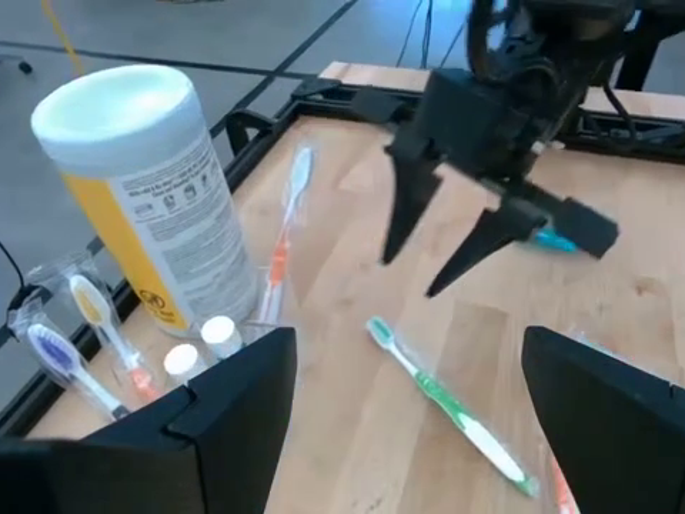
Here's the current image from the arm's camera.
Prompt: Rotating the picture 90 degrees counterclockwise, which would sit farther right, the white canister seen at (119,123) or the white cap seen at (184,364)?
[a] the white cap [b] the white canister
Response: a

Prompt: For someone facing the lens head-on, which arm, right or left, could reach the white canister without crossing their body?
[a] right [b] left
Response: a

